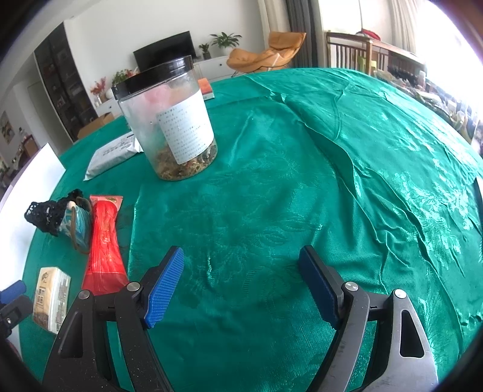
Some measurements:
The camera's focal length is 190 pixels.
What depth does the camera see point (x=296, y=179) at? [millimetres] Roughly 162 millimetres.
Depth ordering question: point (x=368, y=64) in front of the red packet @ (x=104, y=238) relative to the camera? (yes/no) No.
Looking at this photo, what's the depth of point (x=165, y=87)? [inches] Close to 4.8 inches.
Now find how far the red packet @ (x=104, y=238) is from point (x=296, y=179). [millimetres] Looks like 179 millimetres.
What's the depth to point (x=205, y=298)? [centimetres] Its depth is about 10.8 centimetres.
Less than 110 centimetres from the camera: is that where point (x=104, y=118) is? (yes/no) No.
